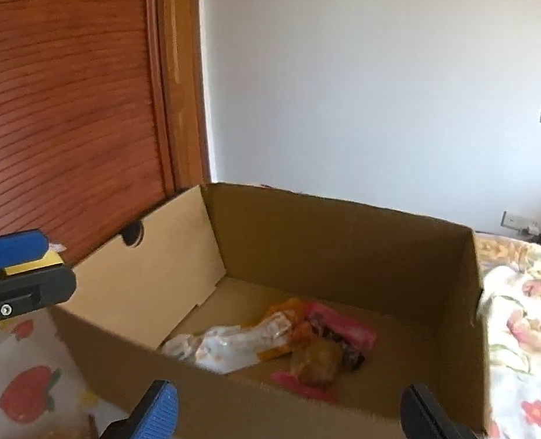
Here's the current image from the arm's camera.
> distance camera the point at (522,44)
4.0 ft
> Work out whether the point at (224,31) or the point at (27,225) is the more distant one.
the point at (224,31)
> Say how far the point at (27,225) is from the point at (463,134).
5.8 ft
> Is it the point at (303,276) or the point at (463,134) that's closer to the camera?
the point at (303,276)
